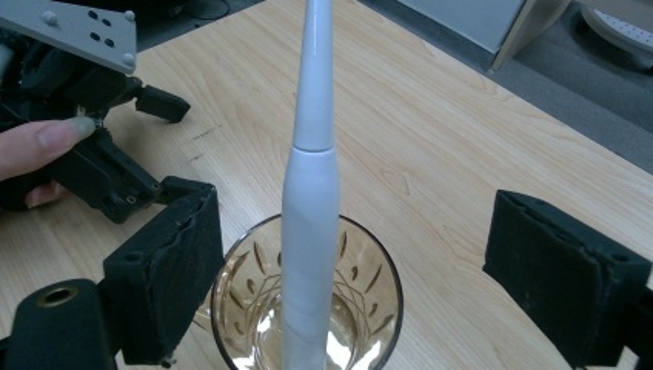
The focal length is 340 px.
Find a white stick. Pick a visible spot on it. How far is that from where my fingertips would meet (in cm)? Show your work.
Where the fingertips would meet: at (352, 204), depth ≈ 11.2 cm
White stick: at (311, 191), depth ≈ 12.5 cm
Forward = object depth − fingertip depth = 12.5 − 11.2 = 1.3 cm
Right of the fingertips ≈ -1.4 cm
Down from the fingertips ≈ -0.4 cm
Distance = √(forward² + right² + down²) = √(1.3² + (-1.4)² + (-0.4)²) = 2.0 cm
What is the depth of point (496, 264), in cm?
9.2
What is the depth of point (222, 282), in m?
0.144
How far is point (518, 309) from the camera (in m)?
0.235
